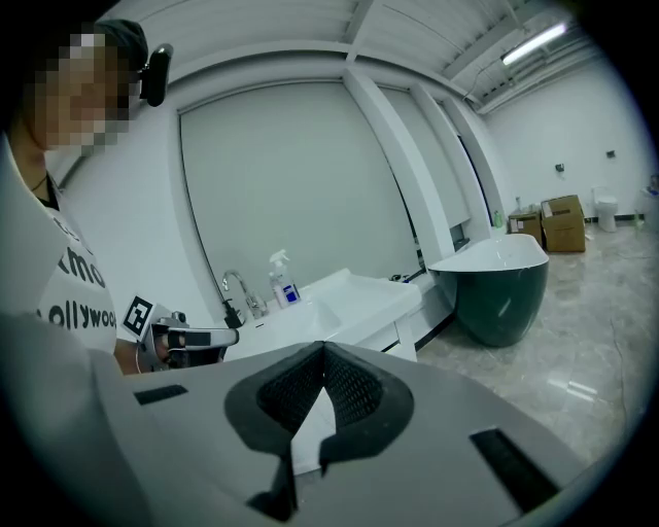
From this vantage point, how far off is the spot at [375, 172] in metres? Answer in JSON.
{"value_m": 1.13}
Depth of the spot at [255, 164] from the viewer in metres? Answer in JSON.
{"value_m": 0.88}
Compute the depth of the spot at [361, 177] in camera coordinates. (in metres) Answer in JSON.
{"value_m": 1.10}
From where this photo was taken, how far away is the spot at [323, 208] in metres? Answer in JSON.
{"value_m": 1.02}
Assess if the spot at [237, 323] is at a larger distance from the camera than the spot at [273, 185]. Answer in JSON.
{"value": false}
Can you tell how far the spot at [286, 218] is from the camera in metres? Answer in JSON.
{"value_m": 0.96}
